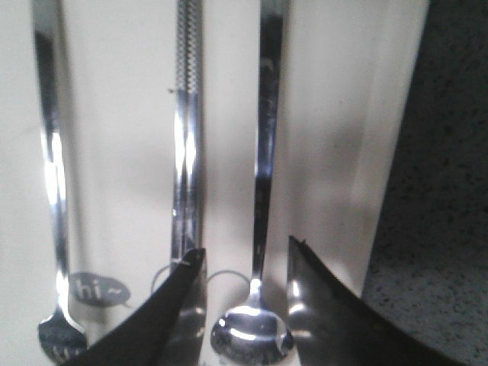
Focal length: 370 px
how far do the fingers have to go forward to get to the spoon near column 249, row 335
[1] 0.6 inches
[2] 1.0 inches

[2] 1.0 inches

To have my jaws aim straight at the spoon near column 249, row 335, which way in my camera view: up or down?
[1] up
[2] down

[2] down

